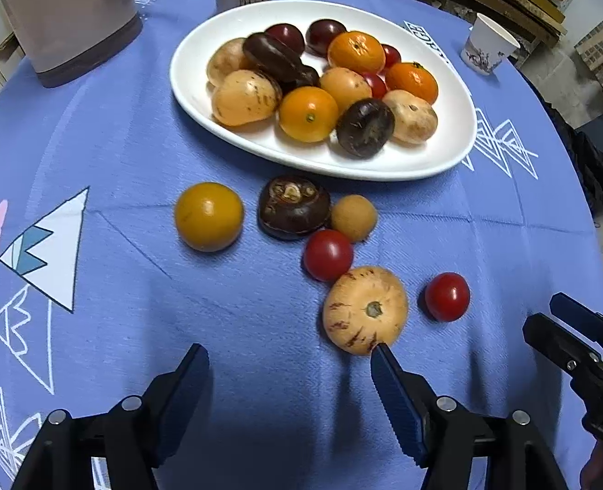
- Which of the white oval plate @ (434, 165) and the yellow-orange fruit @ (209, 216) is at the greater distance from the camera?
- The white oval plate
- Which of point (503, 209) and the dark brown fruit @ (293, 206) is at the greater distance from the camera?
- Point (503, 209)
- Which of the small tan fruit @ (354, 217) and point (418, 148) is at the greater distance from the camera?
- Point (418, 148)
- Which of point (206, 52) and the red tomato @ (328, 254) is at the greater distance from the camera?
- Point (206, 52)
- Which of point (432, 304) and point (424, 409) is at the greater distance from the camera?
- Point (432, 304)
